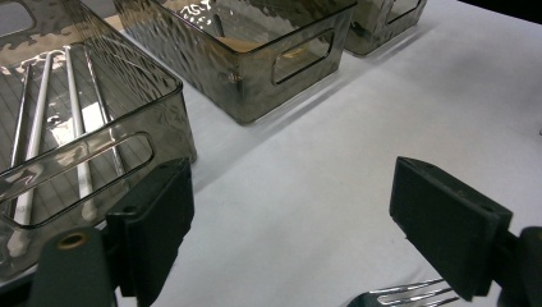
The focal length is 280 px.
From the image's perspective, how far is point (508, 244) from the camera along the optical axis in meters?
0.064

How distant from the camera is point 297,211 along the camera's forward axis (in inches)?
8.21

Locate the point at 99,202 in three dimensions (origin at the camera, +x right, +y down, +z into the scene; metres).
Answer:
(-0.115, 0.033, 0.184)

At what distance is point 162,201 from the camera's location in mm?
73

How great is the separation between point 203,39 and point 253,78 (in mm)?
53

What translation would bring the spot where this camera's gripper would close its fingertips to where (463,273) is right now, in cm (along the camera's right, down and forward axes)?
(4.0, 2.3, -4.3)

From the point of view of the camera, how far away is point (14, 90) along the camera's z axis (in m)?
0.285

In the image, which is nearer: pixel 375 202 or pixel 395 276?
pixel 395 276

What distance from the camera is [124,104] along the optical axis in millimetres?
275

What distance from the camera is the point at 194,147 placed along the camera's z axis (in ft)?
0.740

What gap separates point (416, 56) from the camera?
0.354m

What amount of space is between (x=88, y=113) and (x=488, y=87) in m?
0.431

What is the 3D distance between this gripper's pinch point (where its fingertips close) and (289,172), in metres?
0.119

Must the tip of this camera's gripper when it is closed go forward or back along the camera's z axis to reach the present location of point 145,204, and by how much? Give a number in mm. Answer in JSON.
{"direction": "back", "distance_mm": 46}

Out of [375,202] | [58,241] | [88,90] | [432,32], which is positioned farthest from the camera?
[432,32]

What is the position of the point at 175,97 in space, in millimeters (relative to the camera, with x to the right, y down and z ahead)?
(-61, -36, 177)

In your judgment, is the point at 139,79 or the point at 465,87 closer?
the point at 139,79

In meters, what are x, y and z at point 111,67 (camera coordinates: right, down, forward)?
(-0.173, -0.094, 0.300)

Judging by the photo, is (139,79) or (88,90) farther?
(88,90)

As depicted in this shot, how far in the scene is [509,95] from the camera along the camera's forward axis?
1.012ft

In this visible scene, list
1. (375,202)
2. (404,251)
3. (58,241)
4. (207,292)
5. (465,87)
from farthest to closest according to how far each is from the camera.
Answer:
1. (465,87)
2. (375,202)
3. (404,251)
4. (207,292)
5. (58,241)

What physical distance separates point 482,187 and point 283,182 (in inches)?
6.51

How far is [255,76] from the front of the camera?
0.227m

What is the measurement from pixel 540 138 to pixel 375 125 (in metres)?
0.159

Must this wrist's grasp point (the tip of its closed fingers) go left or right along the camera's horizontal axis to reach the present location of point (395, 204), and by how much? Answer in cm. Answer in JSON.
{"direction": "right", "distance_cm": 3.4}

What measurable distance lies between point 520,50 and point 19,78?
0.619 m

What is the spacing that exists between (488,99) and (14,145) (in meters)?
0.468
